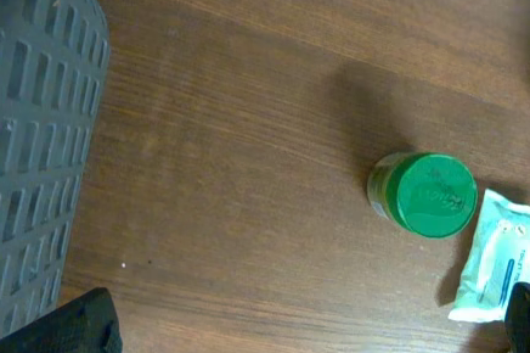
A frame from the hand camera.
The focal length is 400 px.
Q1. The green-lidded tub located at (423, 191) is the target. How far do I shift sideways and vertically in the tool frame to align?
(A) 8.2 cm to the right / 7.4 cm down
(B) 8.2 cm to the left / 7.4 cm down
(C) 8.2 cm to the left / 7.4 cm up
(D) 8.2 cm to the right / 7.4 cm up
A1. A

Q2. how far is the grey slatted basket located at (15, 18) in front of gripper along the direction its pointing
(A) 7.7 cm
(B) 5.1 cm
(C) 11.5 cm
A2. C

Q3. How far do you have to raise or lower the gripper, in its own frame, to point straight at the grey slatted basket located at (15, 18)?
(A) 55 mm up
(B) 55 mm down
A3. A

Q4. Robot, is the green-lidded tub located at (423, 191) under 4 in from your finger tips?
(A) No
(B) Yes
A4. A

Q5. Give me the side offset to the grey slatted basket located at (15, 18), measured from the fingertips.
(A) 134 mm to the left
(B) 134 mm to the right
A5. A

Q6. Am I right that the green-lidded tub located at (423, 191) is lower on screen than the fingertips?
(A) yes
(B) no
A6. B

